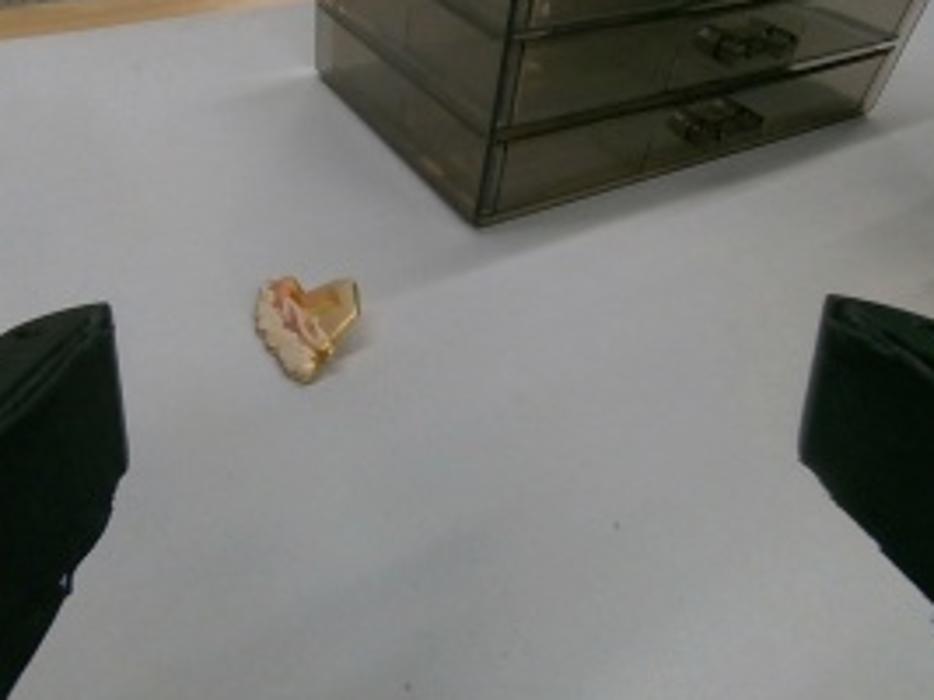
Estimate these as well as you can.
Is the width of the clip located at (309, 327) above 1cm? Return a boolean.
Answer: true
